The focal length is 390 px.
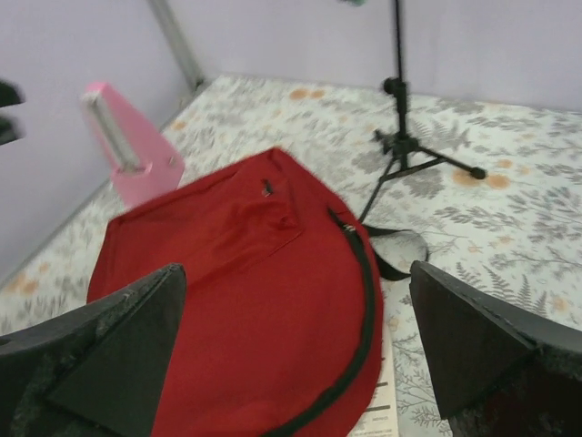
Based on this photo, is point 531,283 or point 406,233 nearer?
point 531,283

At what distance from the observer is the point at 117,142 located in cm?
61.6

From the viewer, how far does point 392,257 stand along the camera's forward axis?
0.504 meters

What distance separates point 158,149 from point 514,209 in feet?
1.806

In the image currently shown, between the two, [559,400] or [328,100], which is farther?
[328,100]

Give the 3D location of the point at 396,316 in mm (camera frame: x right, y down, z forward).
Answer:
(123, 113, 452)

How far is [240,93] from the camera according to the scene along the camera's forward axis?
85.6cm

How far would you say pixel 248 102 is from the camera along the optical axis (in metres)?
0.822

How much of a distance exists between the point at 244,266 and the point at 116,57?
621 millimetres

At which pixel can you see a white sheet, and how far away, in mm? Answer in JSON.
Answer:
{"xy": [382, 400], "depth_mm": 385}

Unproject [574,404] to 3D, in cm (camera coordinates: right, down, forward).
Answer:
(4.4, 2.9, 5.9)

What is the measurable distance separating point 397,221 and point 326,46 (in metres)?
0.392

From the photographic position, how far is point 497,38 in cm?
57.9

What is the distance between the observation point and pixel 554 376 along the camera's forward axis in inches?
2.51

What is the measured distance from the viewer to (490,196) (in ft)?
1.739

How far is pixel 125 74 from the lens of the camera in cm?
82.8

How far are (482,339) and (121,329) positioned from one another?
8.7 centimetres

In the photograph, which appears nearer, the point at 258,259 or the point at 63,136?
the point at 258,259
